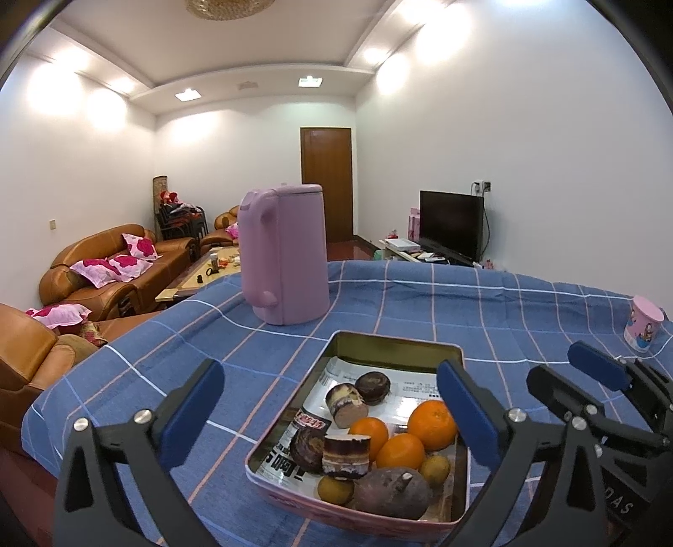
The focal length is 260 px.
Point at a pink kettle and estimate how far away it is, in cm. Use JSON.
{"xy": [286, 256], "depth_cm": 37.4}
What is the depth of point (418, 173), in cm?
232.9
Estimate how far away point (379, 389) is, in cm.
23.5
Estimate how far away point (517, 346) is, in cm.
30.5
